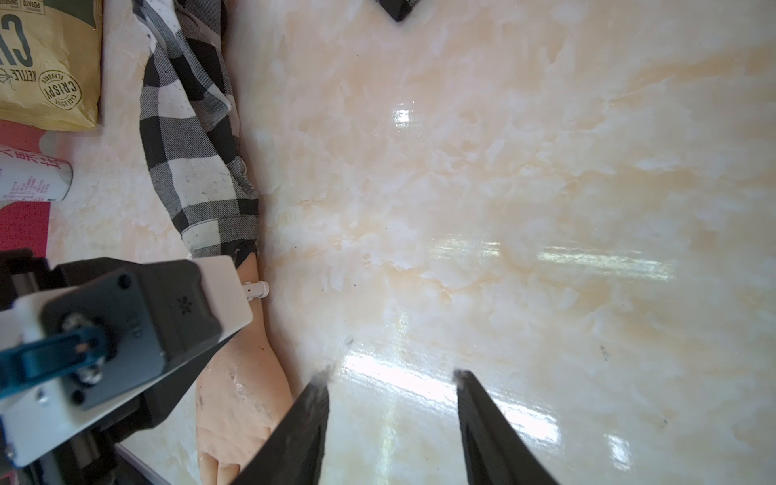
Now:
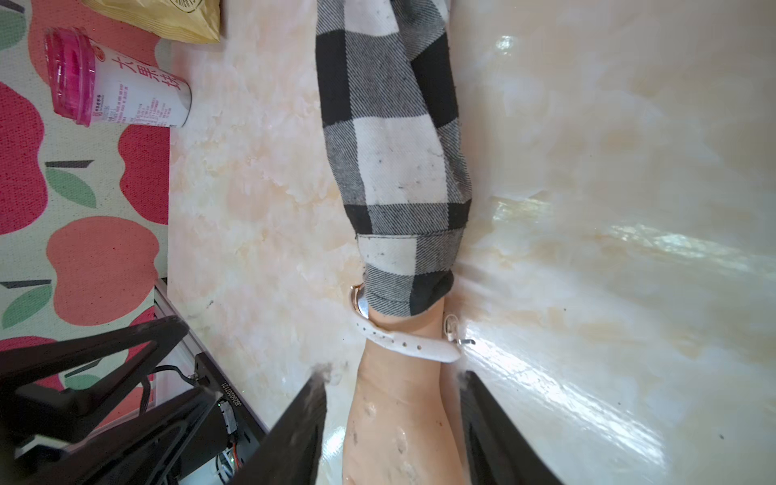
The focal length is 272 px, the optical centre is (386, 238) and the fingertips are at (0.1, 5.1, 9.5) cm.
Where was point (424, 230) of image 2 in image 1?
[222, 215]
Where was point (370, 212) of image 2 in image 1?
[185, 212]
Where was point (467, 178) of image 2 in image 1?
[249, 186]
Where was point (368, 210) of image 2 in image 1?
[184, 211]
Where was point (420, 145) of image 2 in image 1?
[214, 170]
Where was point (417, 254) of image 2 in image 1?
[219, 229]
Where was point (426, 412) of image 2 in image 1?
[248, 342]
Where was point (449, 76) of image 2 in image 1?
[233, 136]
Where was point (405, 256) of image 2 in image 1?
[211, 232]
